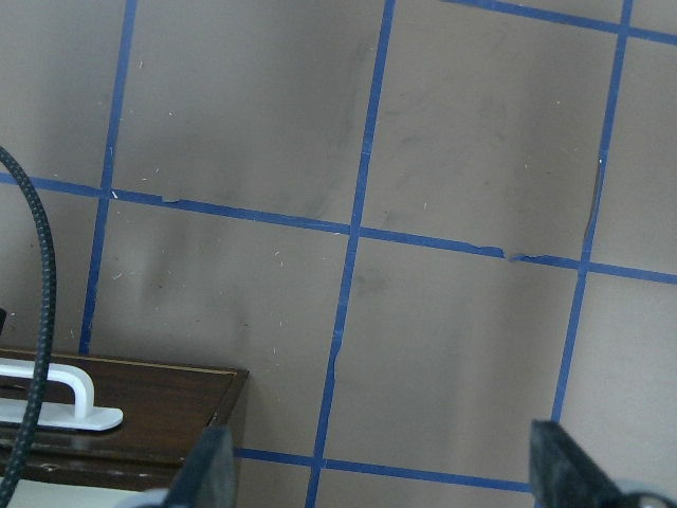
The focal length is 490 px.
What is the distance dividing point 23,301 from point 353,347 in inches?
12.87

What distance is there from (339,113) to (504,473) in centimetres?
40.8

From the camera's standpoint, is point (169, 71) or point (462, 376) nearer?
point (169, 71)

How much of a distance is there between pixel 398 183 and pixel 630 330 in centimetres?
28.9

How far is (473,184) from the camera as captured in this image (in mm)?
493

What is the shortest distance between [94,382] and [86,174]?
19.7cm

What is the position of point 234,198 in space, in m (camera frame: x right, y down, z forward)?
(-0.103, -0.056, 0.481)

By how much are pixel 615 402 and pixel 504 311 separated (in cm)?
15.7

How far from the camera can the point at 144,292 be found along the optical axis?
483 millimetres

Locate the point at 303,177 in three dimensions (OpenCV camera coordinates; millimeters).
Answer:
(-36, -77, 484)

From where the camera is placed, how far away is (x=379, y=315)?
49.7 centimetres

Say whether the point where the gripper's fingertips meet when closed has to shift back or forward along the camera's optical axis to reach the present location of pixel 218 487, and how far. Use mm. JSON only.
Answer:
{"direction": "back", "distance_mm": 31}

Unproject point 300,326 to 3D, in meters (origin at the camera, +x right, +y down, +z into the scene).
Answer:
(-0.039, 0.071, 0.493)

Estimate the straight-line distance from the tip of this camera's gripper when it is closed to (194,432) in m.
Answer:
0.24

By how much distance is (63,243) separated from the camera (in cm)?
47.6

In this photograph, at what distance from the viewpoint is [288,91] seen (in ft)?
1.57

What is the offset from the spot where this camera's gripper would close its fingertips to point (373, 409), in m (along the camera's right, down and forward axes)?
(0.023, 0.099, 0.342)

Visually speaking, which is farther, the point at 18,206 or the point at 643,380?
the point at 643,380

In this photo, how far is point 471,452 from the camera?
1.676 ft

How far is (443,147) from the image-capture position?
0.49m

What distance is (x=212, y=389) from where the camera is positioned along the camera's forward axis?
1.443 ft

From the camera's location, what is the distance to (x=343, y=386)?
1.639 feet

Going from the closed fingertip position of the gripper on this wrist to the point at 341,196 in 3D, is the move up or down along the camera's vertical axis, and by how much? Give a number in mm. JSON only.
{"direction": "up", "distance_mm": 117}

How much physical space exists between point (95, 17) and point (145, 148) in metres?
0.13
